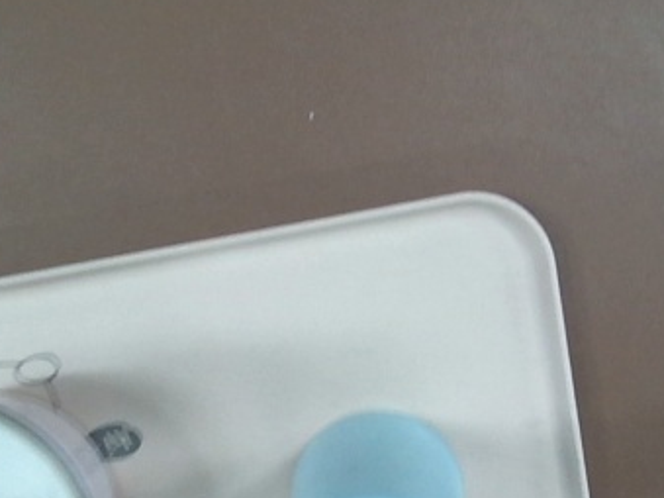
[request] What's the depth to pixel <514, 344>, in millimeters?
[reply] 318 millimeters.
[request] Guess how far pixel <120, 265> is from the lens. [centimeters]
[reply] 32.8 centimeters.
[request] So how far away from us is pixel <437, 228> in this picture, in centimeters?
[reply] 31.8 centimeters.
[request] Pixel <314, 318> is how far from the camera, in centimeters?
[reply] 32.3 centimeters.
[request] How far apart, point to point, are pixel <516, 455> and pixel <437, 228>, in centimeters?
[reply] 10.5 centimeters.
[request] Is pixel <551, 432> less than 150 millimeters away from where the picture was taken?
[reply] Nope.
